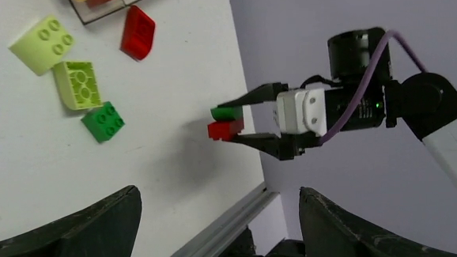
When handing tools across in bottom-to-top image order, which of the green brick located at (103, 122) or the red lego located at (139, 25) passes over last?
the red lego

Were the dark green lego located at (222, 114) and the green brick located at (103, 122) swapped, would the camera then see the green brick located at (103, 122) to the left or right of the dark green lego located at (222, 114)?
right

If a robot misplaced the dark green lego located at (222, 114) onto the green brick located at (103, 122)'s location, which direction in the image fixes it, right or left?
right

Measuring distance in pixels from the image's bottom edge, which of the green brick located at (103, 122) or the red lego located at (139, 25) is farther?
the red lego

